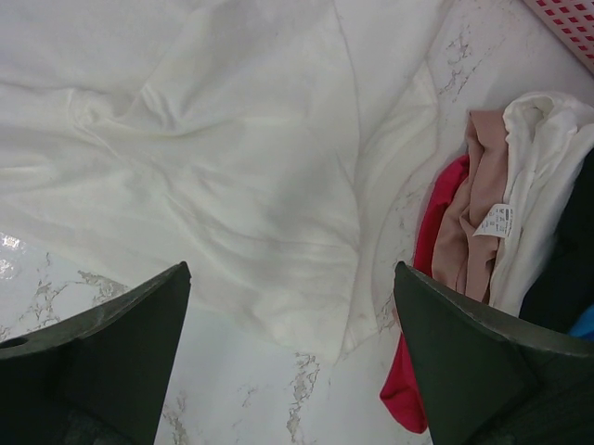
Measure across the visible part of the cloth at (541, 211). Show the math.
Actual size ≈ 12.8 cm
Endpoints: (537, 277), (551, 91)
Apparent size = √((551 − 537)² + (277 − 91)²) = 187 px
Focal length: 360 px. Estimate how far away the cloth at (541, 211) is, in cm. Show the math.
Depth = focal length × actual size / apparent size = 360 × 12.8 / 187 = 24.6 cm
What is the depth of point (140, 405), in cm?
10.2
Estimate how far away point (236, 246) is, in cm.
26.9
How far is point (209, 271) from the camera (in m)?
0.27
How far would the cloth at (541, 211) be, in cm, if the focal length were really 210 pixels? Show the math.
Depth = focal length × actual size / apparent size = 210 × 12.8 / 187 = 14.4 cm
